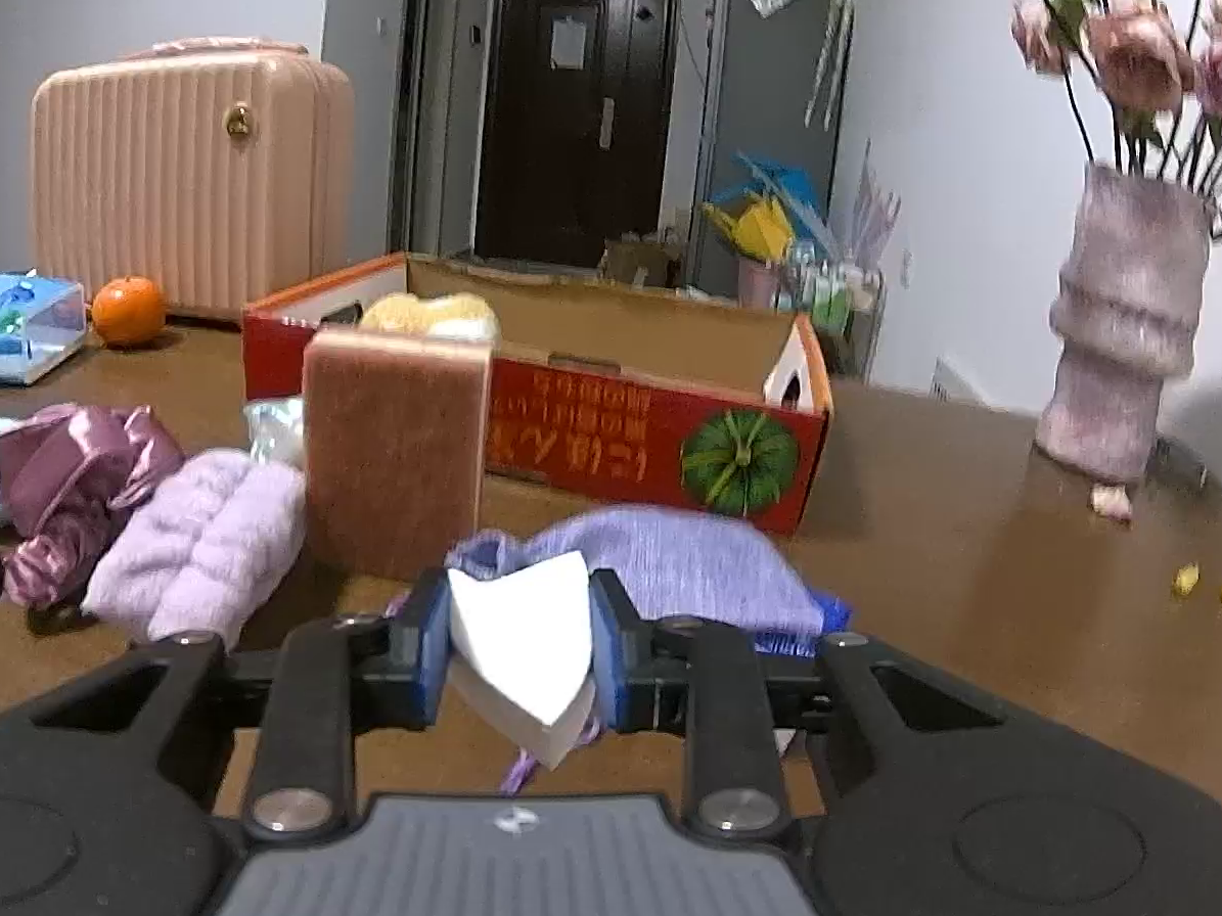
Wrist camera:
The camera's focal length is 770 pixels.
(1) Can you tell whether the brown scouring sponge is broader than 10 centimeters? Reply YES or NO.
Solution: NO
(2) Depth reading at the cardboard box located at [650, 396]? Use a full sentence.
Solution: Looking through the camera, the cardboard box located at [650, 396] is about 36.5 centimeters away.
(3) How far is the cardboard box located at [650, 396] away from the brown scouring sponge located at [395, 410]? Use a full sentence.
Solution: Measured in 3D, the distance from the cardboard box located at [650, 396] to the brown scouring sponge located at [395, 410] is 13.7 centimeters.
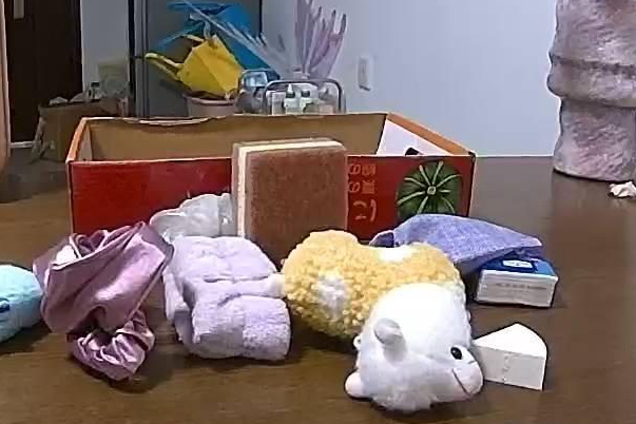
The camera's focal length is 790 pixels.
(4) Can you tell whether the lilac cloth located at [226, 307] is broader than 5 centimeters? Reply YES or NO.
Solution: YES
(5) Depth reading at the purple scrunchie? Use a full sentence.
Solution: Looking through the camera, the purple scrunchie is about 40.0 centimeters away.
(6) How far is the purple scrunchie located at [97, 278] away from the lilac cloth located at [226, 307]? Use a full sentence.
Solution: Measured in 3D, the distance from the purple scrunchie located at [97, 278] to the lilac cloth located at [226, 307] is 7.2 centimeters.
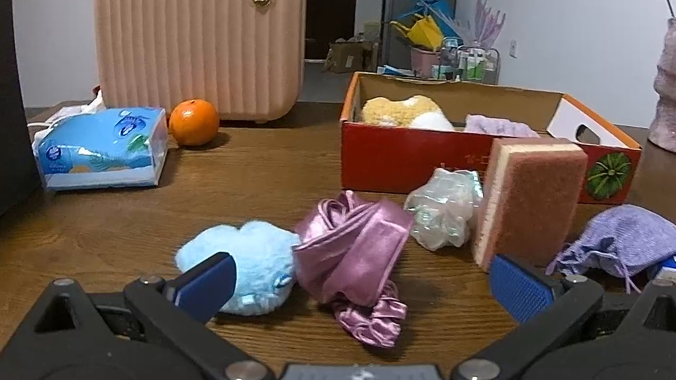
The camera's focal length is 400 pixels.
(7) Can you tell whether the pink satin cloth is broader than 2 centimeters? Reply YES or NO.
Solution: YES
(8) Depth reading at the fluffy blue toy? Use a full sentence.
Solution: Looking through the camera, the fluffy blue toy is about 24.1 centimeters away.
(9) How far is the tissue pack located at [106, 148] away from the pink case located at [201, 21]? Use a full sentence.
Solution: Measured in 3D, the distance from the tissue pack located at [106, 148] to the pink case located at [201, 21] is 21.6 centimeters.
